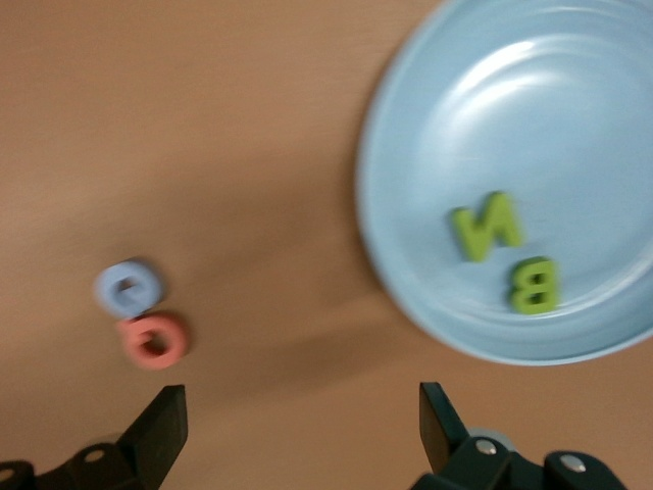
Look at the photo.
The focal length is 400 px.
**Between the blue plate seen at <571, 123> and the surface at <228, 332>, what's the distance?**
0.218 meters.

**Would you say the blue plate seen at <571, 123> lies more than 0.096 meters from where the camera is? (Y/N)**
Y.

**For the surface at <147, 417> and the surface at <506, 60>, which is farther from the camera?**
The surface at <506, 60>.

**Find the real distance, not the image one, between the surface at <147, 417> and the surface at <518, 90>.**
0.213 meters.

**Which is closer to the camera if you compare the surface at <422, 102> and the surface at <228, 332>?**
The surface at <422, 102>.

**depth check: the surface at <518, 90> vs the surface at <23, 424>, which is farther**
The surface at <23, 424>.

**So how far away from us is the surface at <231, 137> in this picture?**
0.203 meters.

